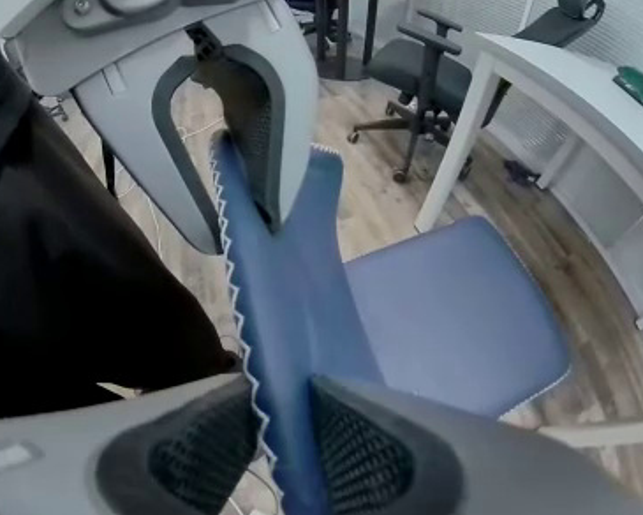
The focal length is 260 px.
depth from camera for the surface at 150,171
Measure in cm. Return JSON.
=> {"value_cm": 8.9}
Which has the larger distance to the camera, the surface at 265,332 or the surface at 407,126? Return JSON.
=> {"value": "surface at 407,126"}
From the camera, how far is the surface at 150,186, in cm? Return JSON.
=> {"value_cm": 9.1}
